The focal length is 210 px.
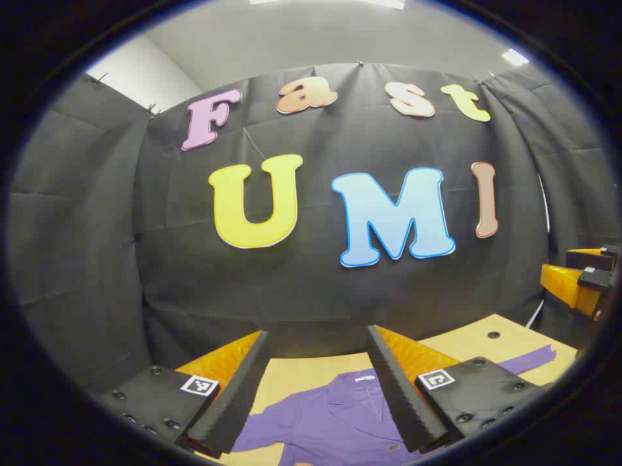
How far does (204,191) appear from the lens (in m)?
0.753

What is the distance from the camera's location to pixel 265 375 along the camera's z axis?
1.699ft

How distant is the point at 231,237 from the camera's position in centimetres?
70.7

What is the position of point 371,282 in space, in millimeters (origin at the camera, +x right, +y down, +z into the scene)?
(194, 179, 626)

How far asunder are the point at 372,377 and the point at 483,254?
0.649m

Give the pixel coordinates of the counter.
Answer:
[475, 340]

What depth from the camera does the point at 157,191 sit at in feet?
2.550

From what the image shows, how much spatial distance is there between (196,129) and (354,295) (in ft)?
3.653

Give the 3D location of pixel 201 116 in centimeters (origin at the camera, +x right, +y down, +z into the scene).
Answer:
(-57.7, -70.7, 81.9)

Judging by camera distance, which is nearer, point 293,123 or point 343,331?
point 343,331

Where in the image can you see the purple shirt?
(339, 421)

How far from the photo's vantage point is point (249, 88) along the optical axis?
31.96 inches

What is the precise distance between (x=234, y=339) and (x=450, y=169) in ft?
3.644

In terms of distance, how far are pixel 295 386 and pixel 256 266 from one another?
470mm

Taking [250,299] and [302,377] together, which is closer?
[302,377]

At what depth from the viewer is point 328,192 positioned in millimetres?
681

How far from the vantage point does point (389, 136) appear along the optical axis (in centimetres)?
67.6

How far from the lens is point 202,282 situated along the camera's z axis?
2.285 ft

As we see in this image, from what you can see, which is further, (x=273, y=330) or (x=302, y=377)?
(x=273, y=330)
